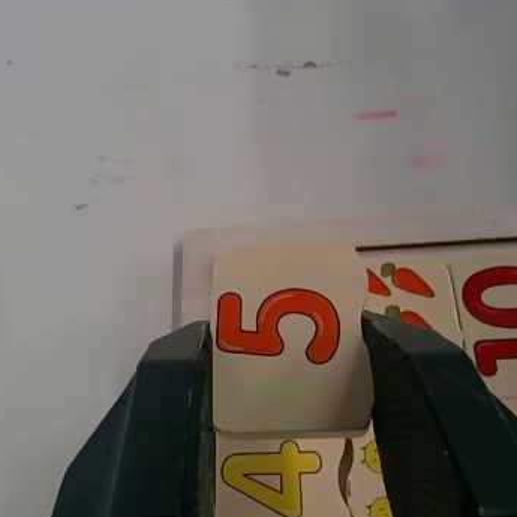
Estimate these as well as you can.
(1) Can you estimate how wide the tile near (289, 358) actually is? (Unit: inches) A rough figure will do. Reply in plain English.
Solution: In reality, the tile near (289, 358) is 1 inch wide.
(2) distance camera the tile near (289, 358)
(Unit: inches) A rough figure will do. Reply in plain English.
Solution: Measured from the camera, the tile near (289, 358) is 4 inches away.
